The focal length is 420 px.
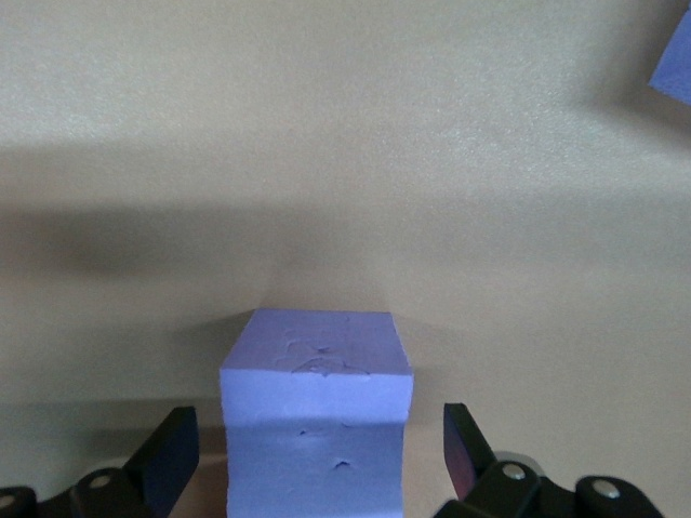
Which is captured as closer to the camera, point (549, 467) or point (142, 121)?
point (142, 121)

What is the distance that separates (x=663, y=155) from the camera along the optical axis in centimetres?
17.2

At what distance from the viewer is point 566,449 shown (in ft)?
0.652

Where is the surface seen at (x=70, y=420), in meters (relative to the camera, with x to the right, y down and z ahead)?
(-0.128, 0.075, 0.194)

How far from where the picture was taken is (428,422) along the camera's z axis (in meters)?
0.195

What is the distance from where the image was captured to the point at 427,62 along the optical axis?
166mm

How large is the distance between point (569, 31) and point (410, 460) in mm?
198

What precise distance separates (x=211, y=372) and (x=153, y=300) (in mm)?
41

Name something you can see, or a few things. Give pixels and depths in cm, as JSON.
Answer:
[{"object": "purple cube", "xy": [316, 415], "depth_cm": 12.5}]

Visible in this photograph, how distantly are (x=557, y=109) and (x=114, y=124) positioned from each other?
0.594 ft

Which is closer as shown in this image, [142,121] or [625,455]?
[142,121]

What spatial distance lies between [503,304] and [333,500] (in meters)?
0.108

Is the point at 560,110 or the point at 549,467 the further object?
the point at 549,467

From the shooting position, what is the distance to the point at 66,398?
19.1 centimetres

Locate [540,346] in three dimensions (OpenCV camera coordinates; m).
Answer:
(0.089, 0.040, 0.189)

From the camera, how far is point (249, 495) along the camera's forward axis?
5.09 inches

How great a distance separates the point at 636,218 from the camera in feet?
0.583

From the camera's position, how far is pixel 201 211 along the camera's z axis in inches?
6.91
